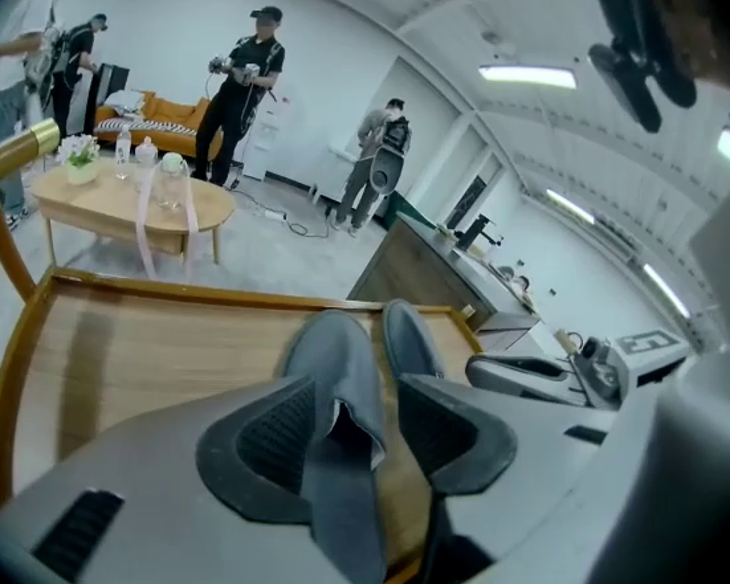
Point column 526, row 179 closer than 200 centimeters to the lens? No.
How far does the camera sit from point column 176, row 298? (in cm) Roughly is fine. Around 15 centimeters.
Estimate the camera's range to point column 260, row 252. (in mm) Around 1271 millimeters.
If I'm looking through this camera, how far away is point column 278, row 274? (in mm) Around 1227 millimeters.
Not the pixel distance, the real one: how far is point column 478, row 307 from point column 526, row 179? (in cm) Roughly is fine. Around 522 centimeters.
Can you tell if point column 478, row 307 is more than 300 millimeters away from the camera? Yes.
